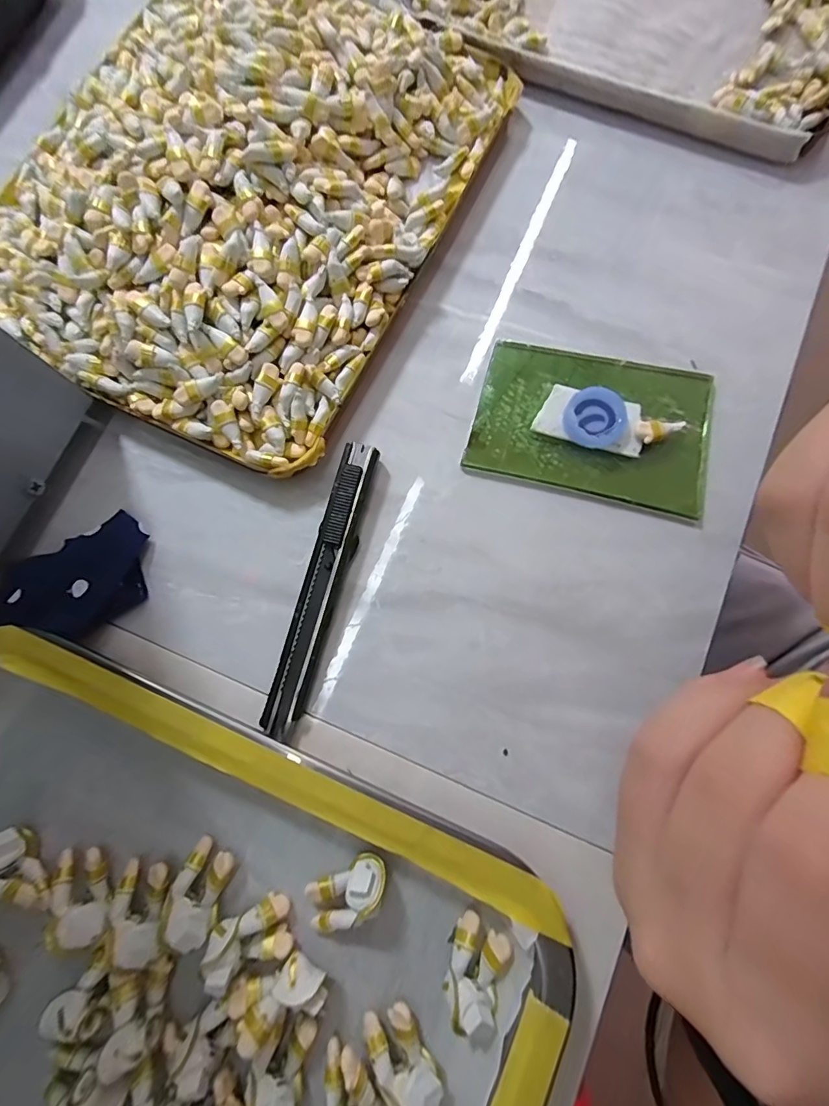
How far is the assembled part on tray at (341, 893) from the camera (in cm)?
16.4
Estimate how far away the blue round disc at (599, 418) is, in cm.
20.1
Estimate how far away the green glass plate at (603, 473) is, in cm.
20.7
